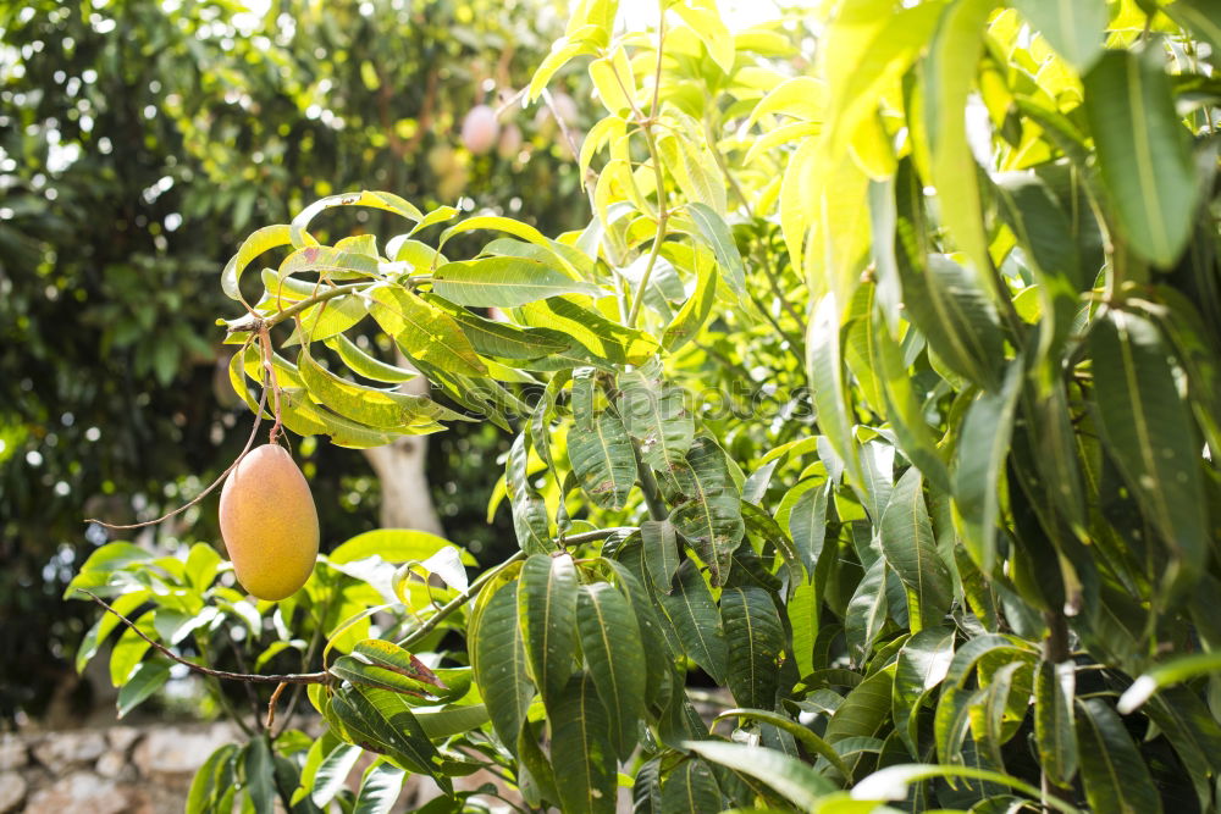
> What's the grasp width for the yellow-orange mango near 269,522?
around 0.071 meters
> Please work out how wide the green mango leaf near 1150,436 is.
around 0.045 meters
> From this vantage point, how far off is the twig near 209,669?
around 1.164 meters
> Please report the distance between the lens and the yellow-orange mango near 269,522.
around 1.096 meters
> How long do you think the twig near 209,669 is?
around 0.196 meters
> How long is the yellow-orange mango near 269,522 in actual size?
around 0.113 meters
